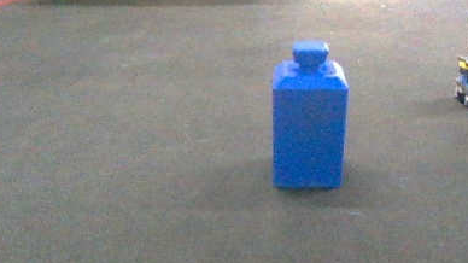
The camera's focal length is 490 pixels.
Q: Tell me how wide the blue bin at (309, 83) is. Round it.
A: 0.05 m
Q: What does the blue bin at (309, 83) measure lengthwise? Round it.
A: 0.09 m
